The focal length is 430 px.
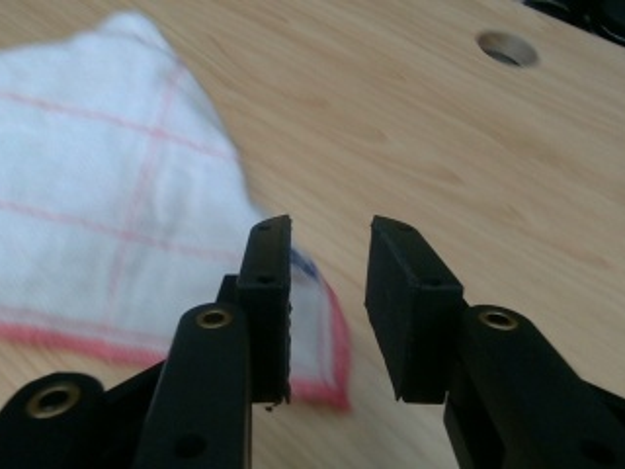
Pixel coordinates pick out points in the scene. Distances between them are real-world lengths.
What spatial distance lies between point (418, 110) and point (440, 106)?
0.055 ft

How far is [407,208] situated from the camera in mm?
226

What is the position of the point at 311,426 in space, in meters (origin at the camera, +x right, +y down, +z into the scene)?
(-0.001, 0.071, 0.157)

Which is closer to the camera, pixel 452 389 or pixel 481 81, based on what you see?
pixel 452 389

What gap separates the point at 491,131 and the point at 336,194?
121 millimetres

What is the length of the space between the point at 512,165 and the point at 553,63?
0.138m

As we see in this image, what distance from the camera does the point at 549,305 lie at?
206mm

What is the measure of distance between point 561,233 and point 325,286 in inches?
5.43

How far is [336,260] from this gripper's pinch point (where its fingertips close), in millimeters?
88

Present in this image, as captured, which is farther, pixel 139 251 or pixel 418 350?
pixel 139 251

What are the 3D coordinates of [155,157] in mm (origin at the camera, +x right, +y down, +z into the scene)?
(-68, -33, 179)

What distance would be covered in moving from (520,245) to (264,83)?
0.574 ft

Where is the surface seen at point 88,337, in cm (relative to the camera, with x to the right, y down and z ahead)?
(-8.6, 3.9, 15.7)

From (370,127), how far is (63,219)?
0.570 feet

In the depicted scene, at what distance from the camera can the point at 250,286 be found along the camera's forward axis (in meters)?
0.075

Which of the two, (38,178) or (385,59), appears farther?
(385,59)

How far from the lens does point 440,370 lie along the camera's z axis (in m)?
0.079

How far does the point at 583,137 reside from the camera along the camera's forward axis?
0.288 metres

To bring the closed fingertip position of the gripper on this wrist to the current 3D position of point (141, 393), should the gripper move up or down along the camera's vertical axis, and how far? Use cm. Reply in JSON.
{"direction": "down", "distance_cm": 1.6}

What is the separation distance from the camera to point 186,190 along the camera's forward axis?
7.13 inches

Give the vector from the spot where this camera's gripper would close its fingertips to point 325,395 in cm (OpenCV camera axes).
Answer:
(0.3, 5.4, 5.1)

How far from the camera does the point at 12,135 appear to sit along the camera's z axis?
165mm

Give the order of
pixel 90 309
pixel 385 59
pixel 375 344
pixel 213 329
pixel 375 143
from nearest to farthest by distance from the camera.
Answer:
1. pixel 213 329
2. pixel 90 309
3. pixel 375 344
4. pixel 375 143
5. pixel 385 59

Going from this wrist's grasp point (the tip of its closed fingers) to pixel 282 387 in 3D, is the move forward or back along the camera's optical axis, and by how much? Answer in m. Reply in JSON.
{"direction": "back", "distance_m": 0.034}

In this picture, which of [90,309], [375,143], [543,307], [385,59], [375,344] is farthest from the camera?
[385,59]

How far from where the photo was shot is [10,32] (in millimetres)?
254

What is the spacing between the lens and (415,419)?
165mm
